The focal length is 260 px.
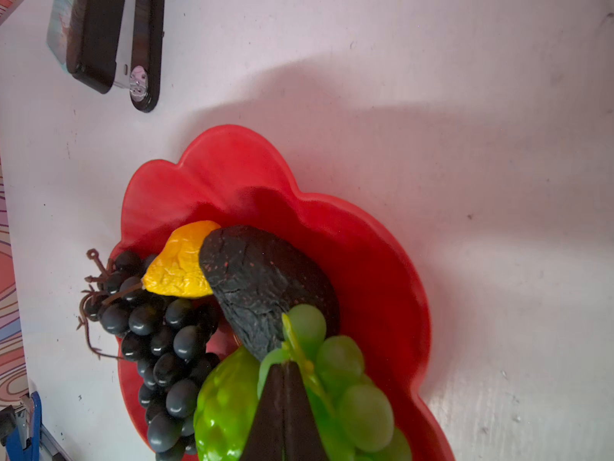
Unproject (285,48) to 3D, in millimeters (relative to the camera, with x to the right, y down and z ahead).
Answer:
(-15, -109, 164)

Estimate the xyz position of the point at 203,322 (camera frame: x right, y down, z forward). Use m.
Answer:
(-0.070, 0.058, 0.169)

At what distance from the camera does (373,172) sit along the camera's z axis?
14.8 cm

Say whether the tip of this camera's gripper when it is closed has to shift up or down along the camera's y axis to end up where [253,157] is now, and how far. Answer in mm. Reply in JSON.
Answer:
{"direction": "up", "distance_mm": 86}

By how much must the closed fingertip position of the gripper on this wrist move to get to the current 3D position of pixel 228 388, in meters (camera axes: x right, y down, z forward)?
(-0.032, 0.028, 0.040)

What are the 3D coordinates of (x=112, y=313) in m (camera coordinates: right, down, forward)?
(-0.124, 0.049, 0.154)

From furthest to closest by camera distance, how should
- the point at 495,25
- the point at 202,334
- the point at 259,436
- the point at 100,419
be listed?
the point at 100,419, the point at 202,334, the point at 495,25, the point at 259,436

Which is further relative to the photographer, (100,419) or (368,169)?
(100,419)

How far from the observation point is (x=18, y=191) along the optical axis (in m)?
0.421

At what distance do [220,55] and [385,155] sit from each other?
0.144 metres

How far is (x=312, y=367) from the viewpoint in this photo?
103mm

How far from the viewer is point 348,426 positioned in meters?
0.094

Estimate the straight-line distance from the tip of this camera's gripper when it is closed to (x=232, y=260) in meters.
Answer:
0.064

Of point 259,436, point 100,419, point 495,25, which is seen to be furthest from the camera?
point 100,419

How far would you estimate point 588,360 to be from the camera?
119 mm

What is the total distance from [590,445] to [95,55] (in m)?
0.355

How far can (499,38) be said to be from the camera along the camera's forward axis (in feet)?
0.394

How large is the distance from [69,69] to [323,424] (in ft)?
0.902

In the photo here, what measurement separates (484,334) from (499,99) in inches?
4.04

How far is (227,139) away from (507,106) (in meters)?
0.129

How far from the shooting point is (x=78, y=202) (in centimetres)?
32.0

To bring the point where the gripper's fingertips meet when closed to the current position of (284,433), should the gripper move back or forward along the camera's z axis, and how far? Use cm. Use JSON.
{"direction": "back", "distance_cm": 3.0}

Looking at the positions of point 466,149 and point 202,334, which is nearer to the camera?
point 466,149

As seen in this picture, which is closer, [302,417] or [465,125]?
[302,417]

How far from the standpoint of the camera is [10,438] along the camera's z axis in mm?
450

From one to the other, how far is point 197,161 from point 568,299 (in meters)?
0.189

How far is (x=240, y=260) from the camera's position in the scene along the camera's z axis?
13.6 cm
